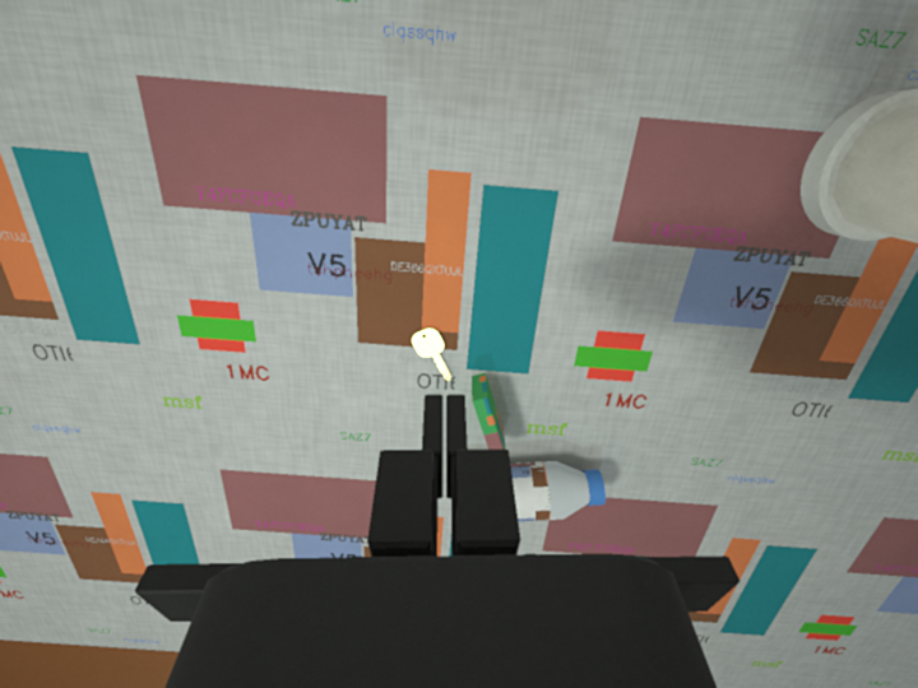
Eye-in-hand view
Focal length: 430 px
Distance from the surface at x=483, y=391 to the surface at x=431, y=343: 5.8 cm
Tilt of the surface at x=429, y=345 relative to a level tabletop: 0 deg
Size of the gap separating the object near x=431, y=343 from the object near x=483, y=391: 1.8 cm
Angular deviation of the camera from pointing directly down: 25 deg
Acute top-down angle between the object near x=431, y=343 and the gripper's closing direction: 64 deg
